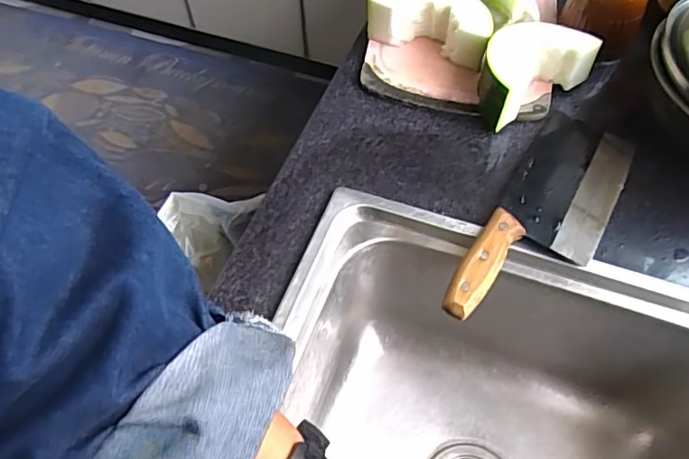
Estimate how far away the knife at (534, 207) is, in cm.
55.4
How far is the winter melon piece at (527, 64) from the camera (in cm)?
66.1
